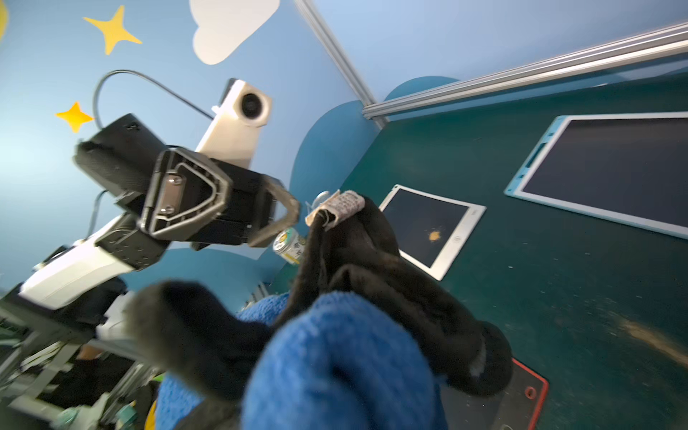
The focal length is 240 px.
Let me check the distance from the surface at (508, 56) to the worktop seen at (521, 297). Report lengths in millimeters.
The distance is about 461 millimeters.
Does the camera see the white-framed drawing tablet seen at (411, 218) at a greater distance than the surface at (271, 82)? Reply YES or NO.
NO
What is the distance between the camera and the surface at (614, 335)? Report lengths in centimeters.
It's 26.2 centimeters away.
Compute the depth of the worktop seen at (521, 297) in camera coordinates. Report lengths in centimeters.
Estimated at 33.4 centimeters.
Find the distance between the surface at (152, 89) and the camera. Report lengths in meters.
0.609 meters.
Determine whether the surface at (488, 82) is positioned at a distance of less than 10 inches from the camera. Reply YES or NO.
NO
